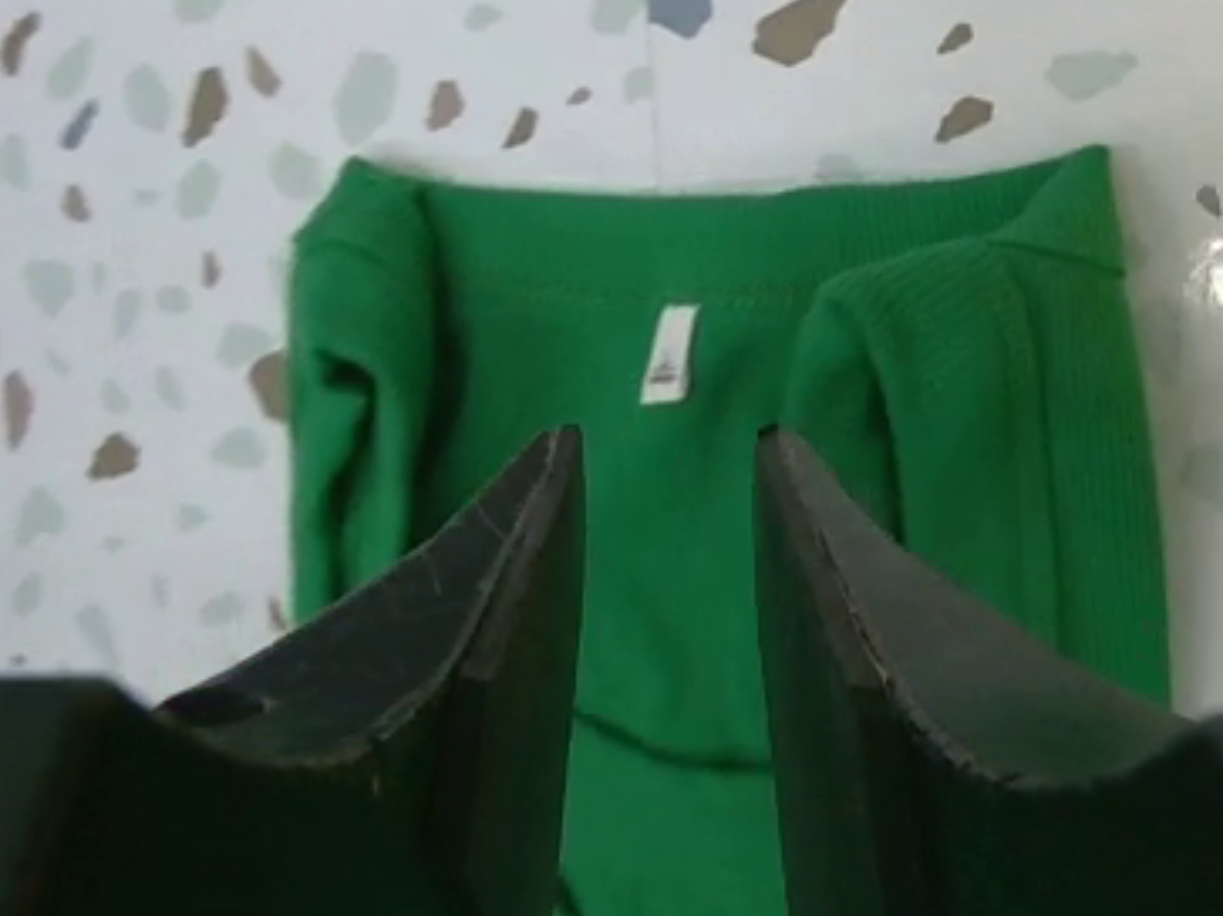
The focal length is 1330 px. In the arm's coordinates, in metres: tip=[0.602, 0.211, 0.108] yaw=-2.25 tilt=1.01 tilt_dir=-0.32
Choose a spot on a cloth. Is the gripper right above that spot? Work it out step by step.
Cloth: pixel (924, 324)
Spot straight below the gripper: (869, 435)
Gap right in the image ≈ 0.011 m
Gap up in the image ≈ 0.018 m
Image right, in the arm's axes = (cos(yaw), sin(yaw)) = (cos(-2.25), sin(-2.25)) = (-0.628, -0.778)
Image up, in the arm's axes = (-sin(yaw), cos(yaw)) = (0.778, -0.628)
Move = gap right · image right + gap up · image up = 0.011 · (-0.628, -0.778) + 0.018 · (0.778, -0.628) = (0.007, -0.020) m
Target = tip + move = (0.602, 0.211) + (0.007, -0.020) = (0.609, 0.191) m
Length of the move = √(0.007² + (-0.020)²) = 0.021 m
Lined up (within 0.02 m)? 0.021 ≥ 0.02, so no
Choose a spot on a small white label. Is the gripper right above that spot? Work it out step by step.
Small white label: pixel (675, 324)
Spot straight below the gripper: (869, 435)
Gap right in the image ≈ -0.046 m
Gap up in the image ≈ 0.019 m
Image right, in the arm's axes = (cos(yaw), sin(yaw)) = (cos(-2.25), sin(-2.25)) = (-0.628, -0.778)
Image up, in the arm's axes = (-sin(yaw), cos(yaw)) = (0.778, -0.628)
Move = gap right · image right + gap up · image up = -0.046 · (-0.628, -0.778) + 0.019 · (0.778, -0.628) = (0.044, 0.024) m
Target = tip + move = (0.602, 0.211) + (0.044, 0.024) = (0.646, 0.235) m
Length of the move = √(0.044² + 0.024²) = 0.050 m
Lined up (within 0.02 m)? 0.050 ≥ 0.02, so no
